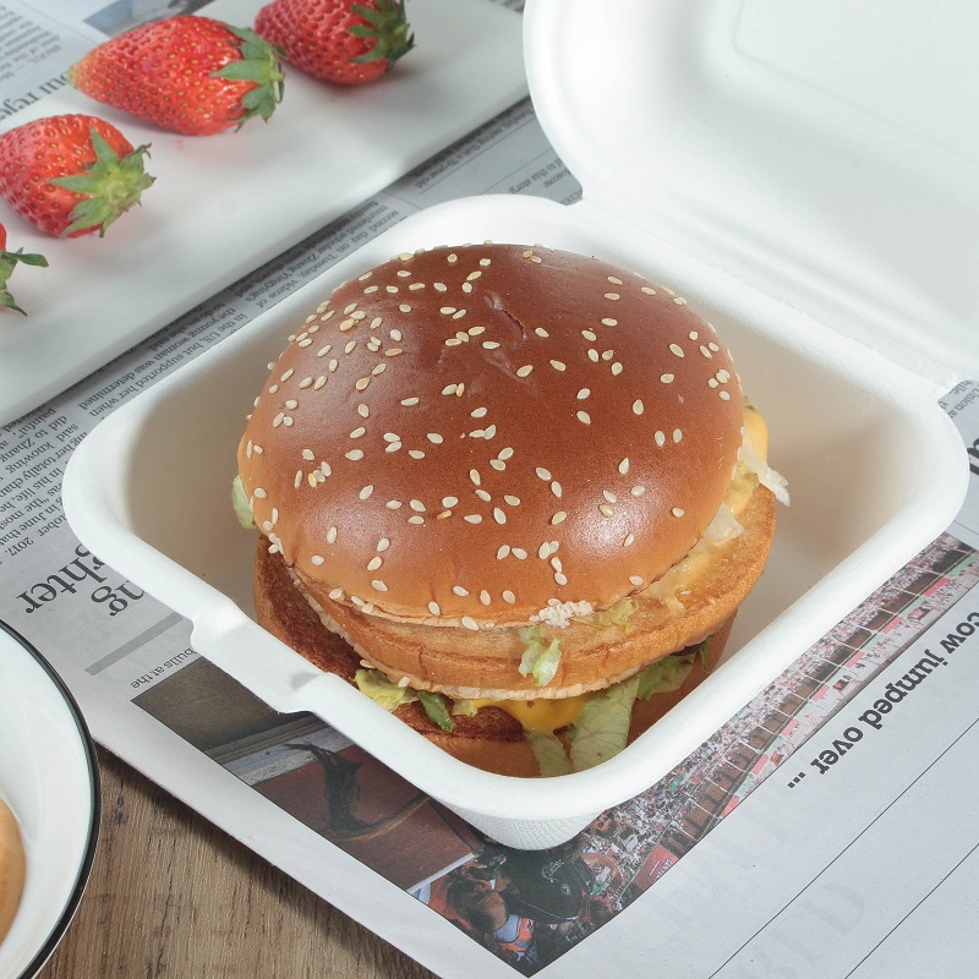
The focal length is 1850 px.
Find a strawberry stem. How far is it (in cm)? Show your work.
Location: (105, 186)
Endpoints: (66, 234), (140, 146)
Span in the image = sqrt((140 - 66)^2 + (234 - 146)^2) = 115 px
Physical span ≈ 2.8 cm
Depth = focal length * physical span / span in the image = 1850 * 2.8 / 115 = 45.0 cm
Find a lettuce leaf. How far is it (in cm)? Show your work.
Location: (403, 696)
Endpoints: (354, 676), (454, 723)
Span in the image = sqrt((454 - 354)^2 + (723 - 676)^2) = 110 px
Physical span ≈ 2.0 cm
Depth = focal length * physical span / span in the image = 1850 * 2.0 / 110 = 33.6 cm
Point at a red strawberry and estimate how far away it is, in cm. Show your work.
Location: (185, 75)
Endpoints: (70, 70), (283, 77)
Span in the image = sqrt((283 - 70)^2 + (77 - 70)^2) = 213 px
Physical span ≈ 5.4 cm
Depth = focal length * physical span / span in the image = 1850 * 5.4 / 213 = 46.9 cm
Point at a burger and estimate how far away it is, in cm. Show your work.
Location: (507, 498)
Endpoints: (286, 346), (722, 645)
Span in the image = sqrt((722 - 286)^2 + (645 - 346)^2) = 529 px
Physical span ≈ 9.2 cm
Depth = focal length * physical span / span in the image = 1850 * 9.2 / 529 = 32.2 cm
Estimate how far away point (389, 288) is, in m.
0.344
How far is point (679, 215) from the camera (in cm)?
39.1
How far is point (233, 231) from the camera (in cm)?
46.3
